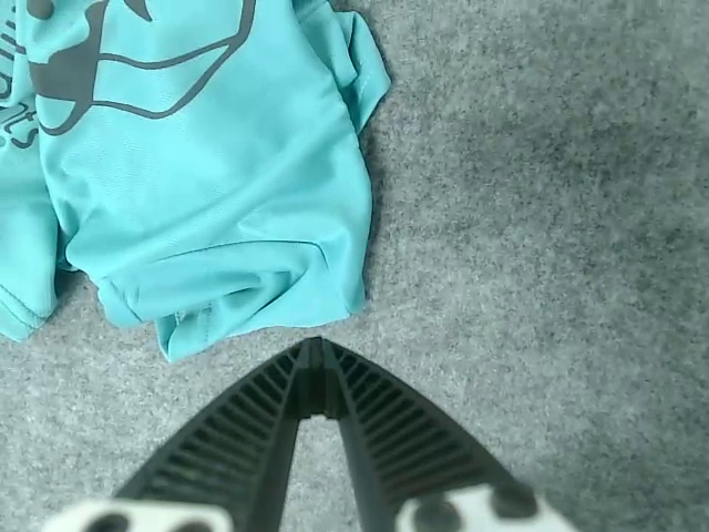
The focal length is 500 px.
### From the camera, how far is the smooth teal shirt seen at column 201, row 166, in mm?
The depth is 208 millimeters.

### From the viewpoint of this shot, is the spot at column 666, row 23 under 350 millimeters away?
yes

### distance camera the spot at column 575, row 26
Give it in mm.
Maybe 215 millimeters.

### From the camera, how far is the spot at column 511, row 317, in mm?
Estimated at 235 millimeters.

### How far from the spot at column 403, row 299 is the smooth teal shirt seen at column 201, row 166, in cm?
My estimate is 10.9 centimeters.

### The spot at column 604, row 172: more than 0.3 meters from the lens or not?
no

